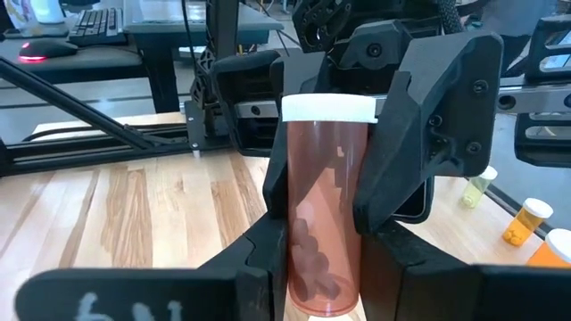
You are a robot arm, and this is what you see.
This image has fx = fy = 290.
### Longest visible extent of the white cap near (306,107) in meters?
approximately 0.026m

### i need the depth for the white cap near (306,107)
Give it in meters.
approximately 0.079m

